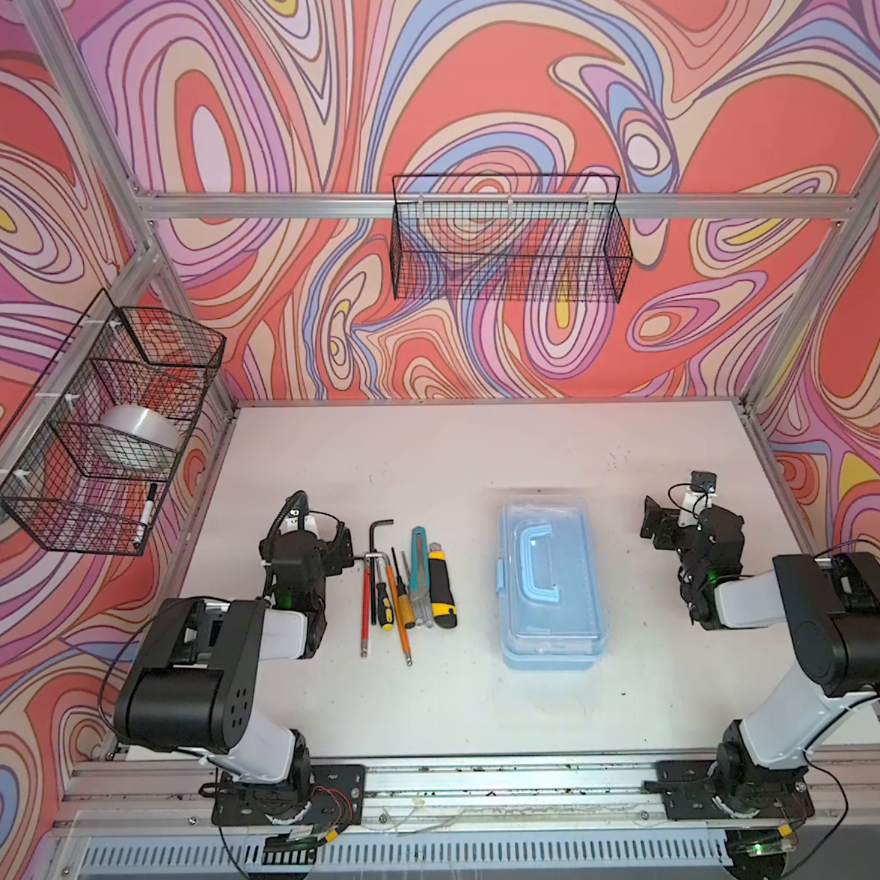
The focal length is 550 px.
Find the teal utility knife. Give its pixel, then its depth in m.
(420, 548), 0.984 m
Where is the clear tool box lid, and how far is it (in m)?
(548, 586), 0.815 m
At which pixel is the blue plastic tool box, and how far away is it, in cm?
(549, 593), 81.1 cm
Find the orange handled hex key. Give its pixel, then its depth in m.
(387, 565), 0.971 m
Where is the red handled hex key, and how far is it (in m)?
(366, 584), 0.940 m
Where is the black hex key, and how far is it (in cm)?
(373, 525), 102.9 cm
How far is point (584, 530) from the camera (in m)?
0.941
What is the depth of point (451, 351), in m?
1.188
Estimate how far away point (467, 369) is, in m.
1.222
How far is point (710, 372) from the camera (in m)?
1.239
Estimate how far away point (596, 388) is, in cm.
127.4
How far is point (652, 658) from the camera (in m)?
0.876
